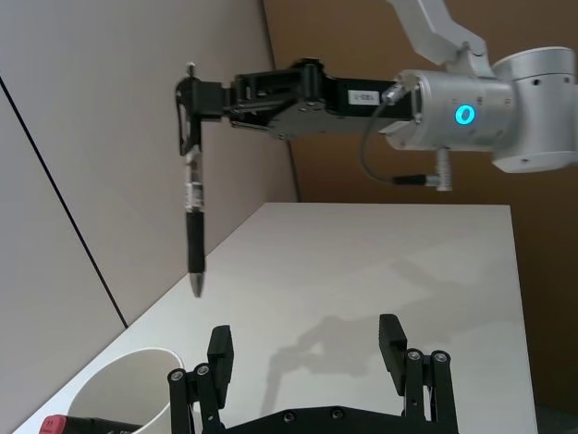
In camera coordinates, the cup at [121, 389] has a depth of 12.3 in.
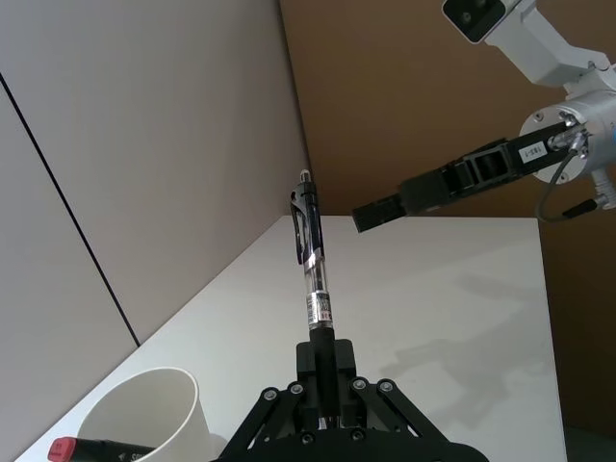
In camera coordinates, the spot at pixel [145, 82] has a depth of 21.0 in.
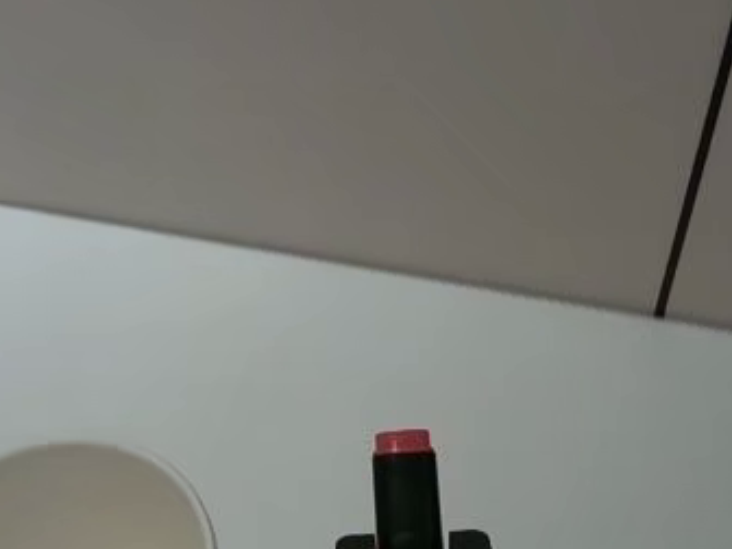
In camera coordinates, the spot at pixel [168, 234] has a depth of 17.8 in.
